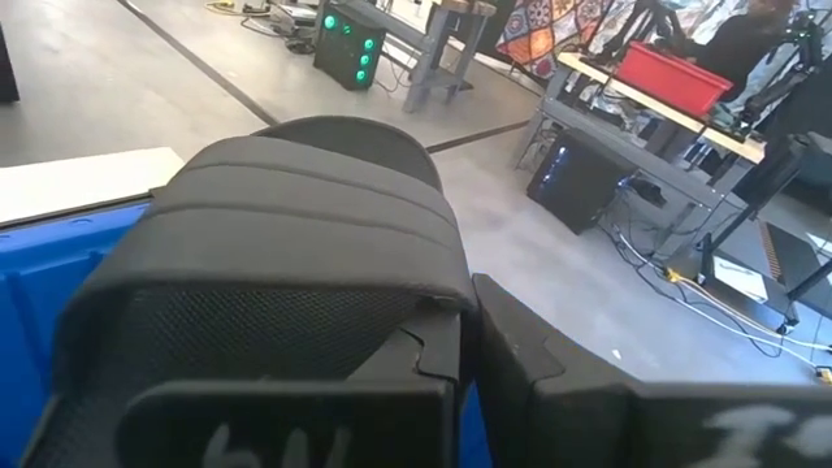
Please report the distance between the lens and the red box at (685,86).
~228.7 cm.
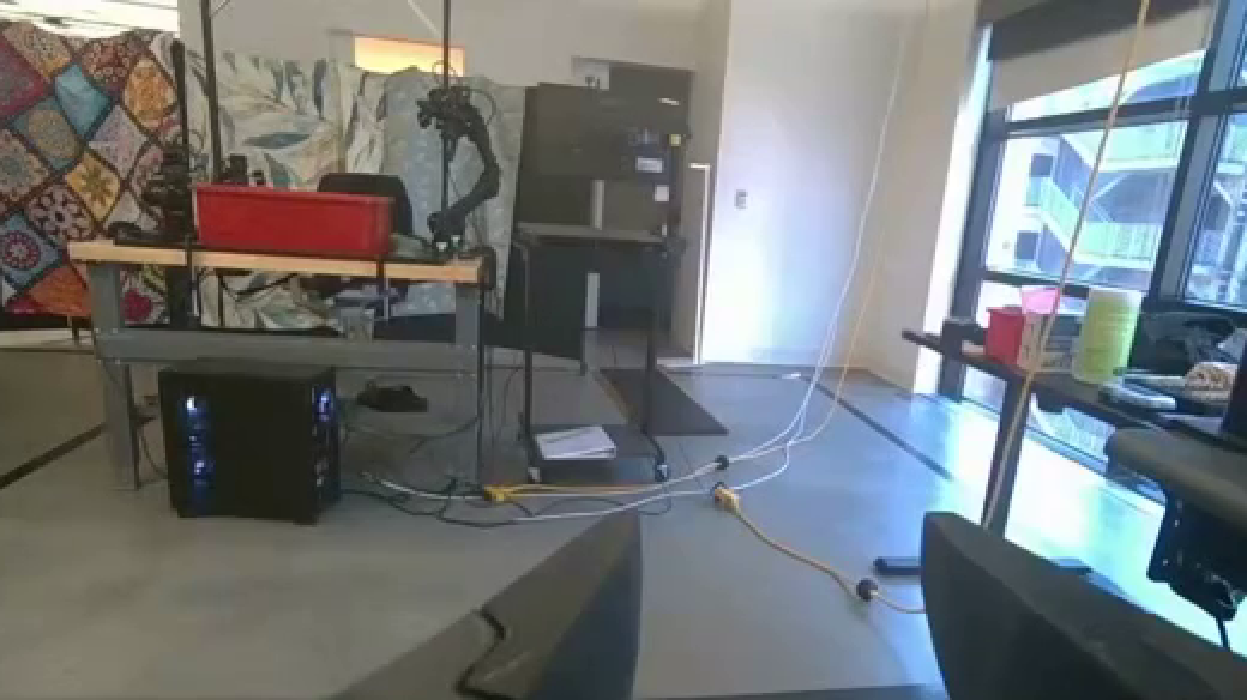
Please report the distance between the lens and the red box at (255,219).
~249.4 cm.
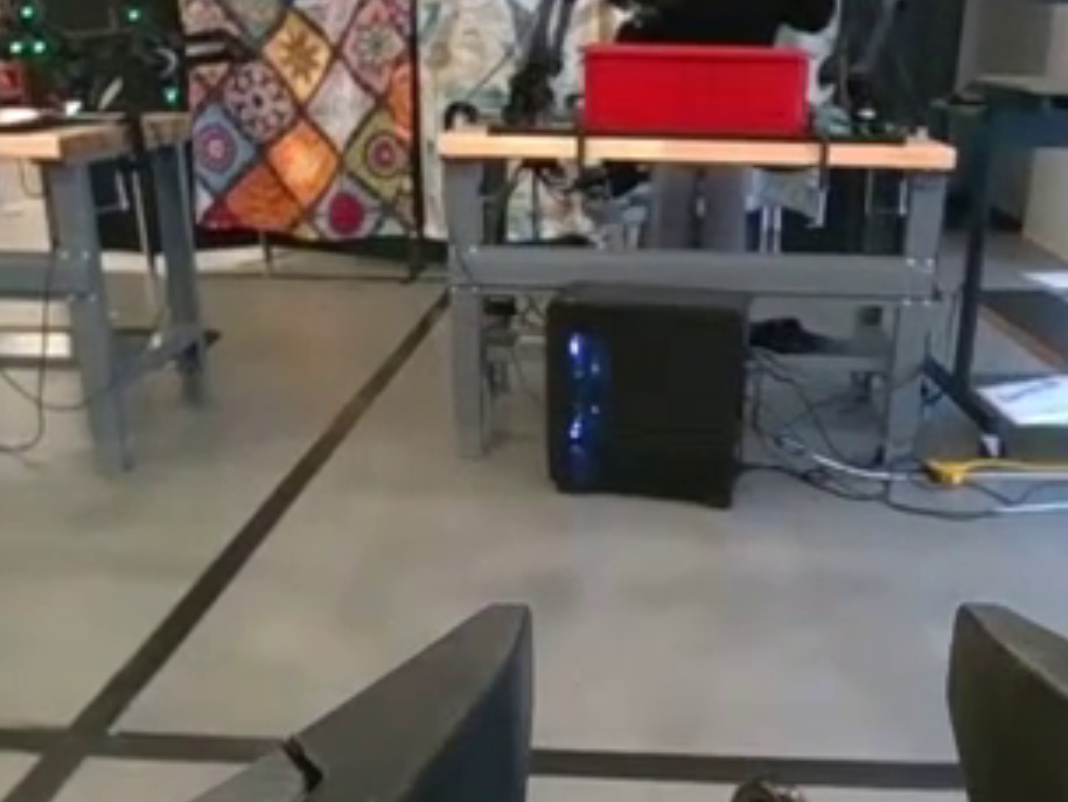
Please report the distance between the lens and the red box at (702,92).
~268.1 cm.
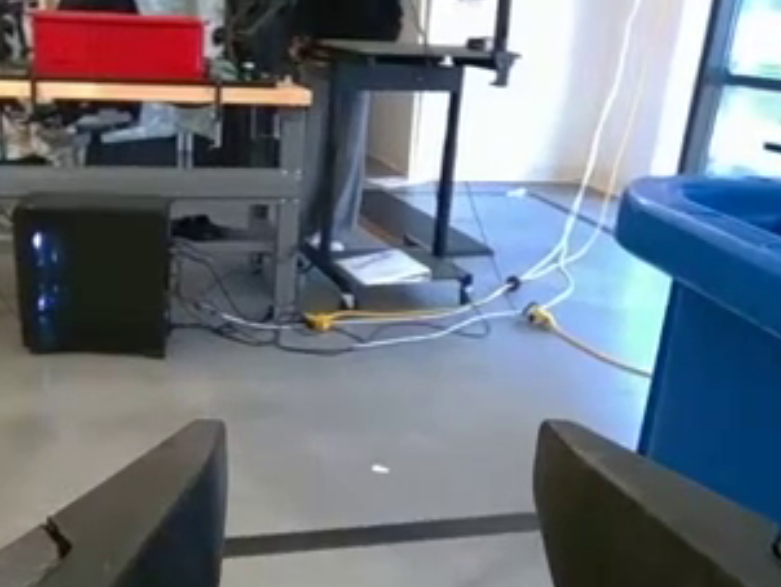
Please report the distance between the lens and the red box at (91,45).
~261.5 cm.
